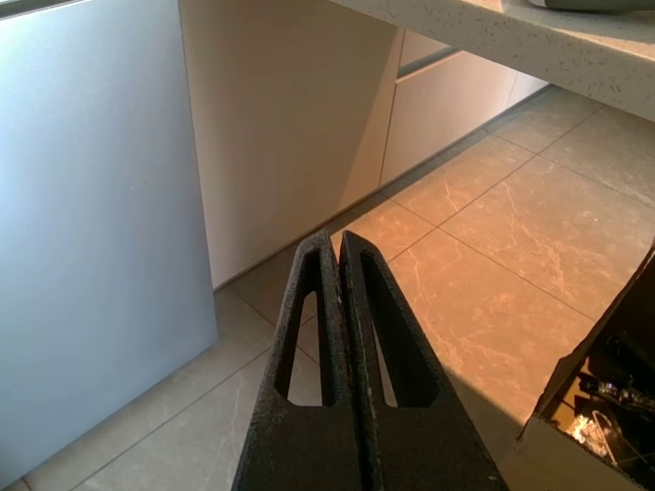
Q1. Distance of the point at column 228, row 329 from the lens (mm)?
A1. 1260mm or so.

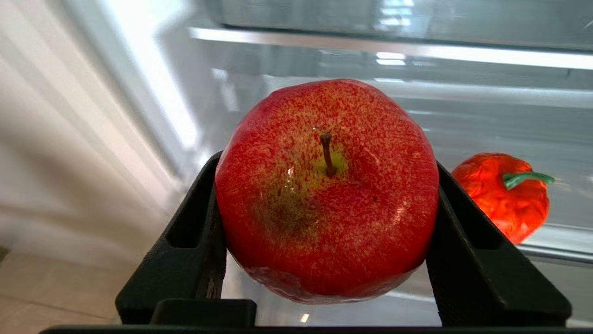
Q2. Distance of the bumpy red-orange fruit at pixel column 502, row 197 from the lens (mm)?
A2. 218mm or so.

